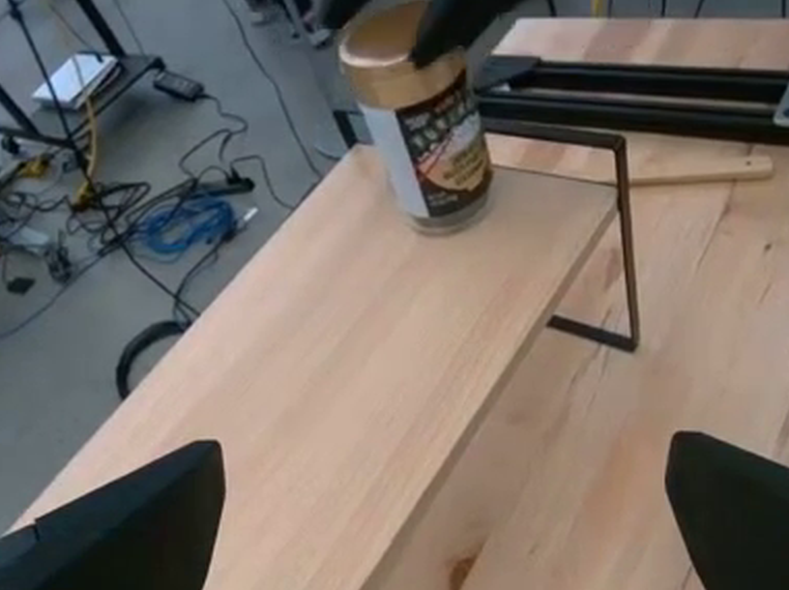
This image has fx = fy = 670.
Operator question: how far should I jog the arm left/right and up/down to center on the tan lid?
Options: left: 1 centimetre, down: 7 centimetres | left: 1 centimetre, up: 7 centimetres
left: 1 centimetre, up: 7 centimetres
if the hand moves 10 centimetres straight ahead, does it still fall short of the tan lid
Options: Yes | No
Yes
